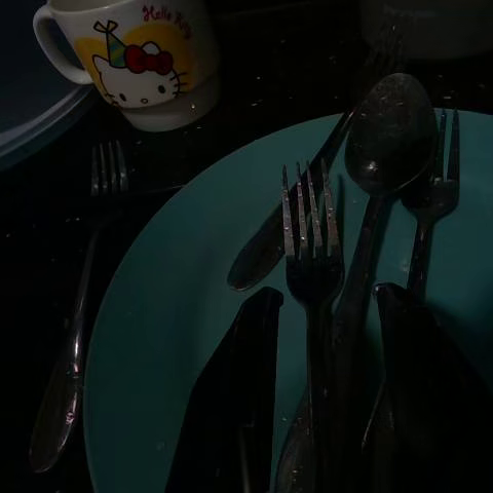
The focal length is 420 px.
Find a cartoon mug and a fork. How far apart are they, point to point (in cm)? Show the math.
Cartoon mug: at (153, 57), depth: about 23.4 cm
Fork: at (314, 277), depth: about 16.7 cm
Gap in the image plane: about 14.6 cm
Depth gap = 23.4 - 16.7 = 6.7 cm
Distance = sqrt(gap in the image plane^2 + depth gap^2) = sqrt(14.6^2 + 6.7^2) = 16.1 cm
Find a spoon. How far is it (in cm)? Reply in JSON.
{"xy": [388, 135], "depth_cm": 19.1}
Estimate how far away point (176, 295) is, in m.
0.17
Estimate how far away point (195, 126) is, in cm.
27.2
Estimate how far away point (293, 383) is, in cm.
14.8
